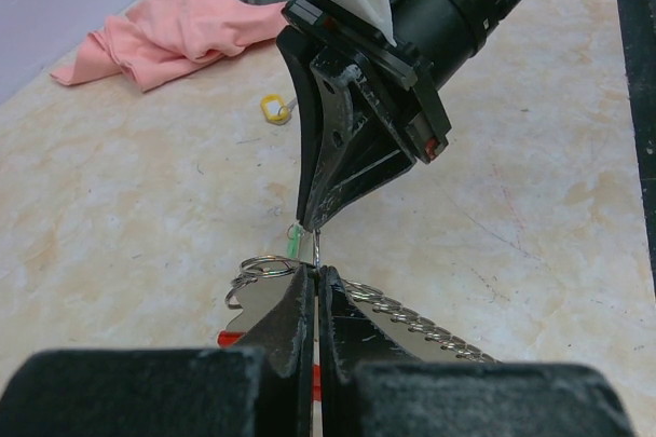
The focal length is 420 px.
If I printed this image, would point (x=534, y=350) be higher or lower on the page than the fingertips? lower
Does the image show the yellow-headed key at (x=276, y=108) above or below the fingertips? above
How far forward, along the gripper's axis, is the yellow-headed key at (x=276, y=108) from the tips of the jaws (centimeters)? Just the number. 29.2
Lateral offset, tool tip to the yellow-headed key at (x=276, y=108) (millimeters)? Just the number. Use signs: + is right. -45
